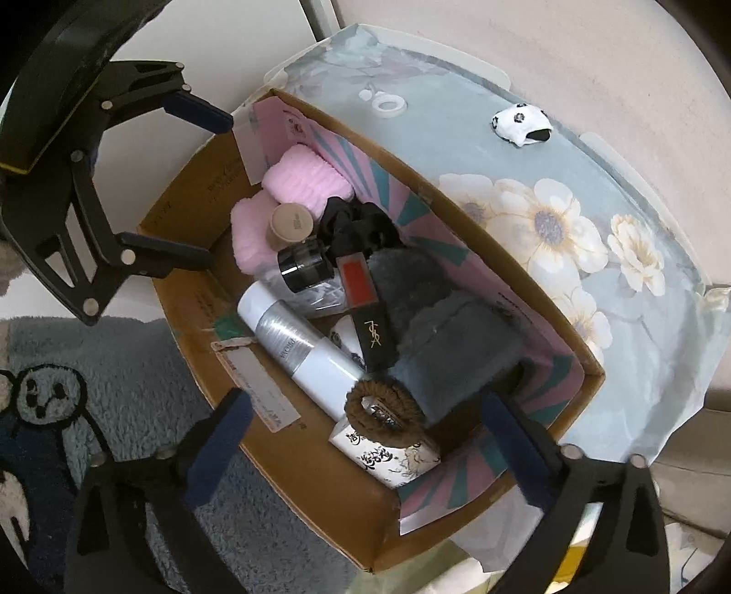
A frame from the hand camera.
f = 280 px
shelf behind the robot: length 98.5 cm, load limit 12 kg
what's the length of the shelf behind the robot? 98.5 cm
Camera-to-point [464, 97] range? 242 millimeters
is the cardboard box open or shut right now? open at the top
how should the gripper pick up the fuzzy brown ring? pinch it gently, it's soft and squashy
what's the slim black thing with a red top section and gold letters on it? It looks like a YSL lip product, probably a lipstick or lip gloss.
